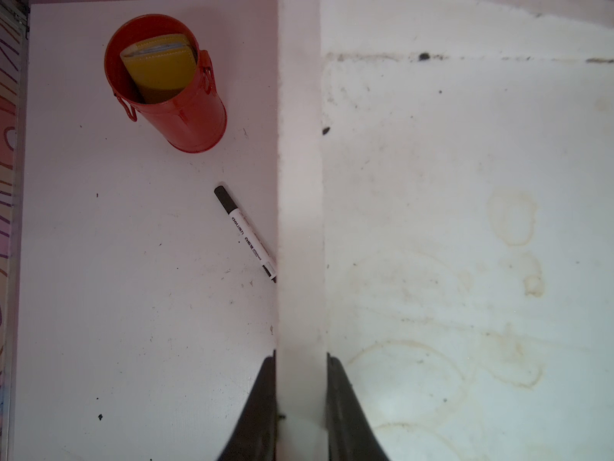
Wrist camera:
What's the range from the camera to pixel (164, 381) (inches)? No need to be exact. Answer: Around 13 in.
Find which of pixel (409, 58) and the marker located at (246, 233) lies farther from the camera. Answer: The marker located at (246, 233) is deeper.
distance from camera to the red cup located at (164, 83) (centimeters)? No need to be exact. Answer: Depth: 28 cm.
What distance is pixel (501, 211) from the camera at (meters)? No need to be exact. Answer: It's 0.12 m away.
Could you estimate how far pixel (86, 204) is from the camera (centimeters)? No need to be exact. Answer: 33 cm, roughly.
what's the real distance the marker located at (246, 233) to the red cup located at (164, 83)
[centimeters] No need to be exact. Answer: My estimate is 18 cm.
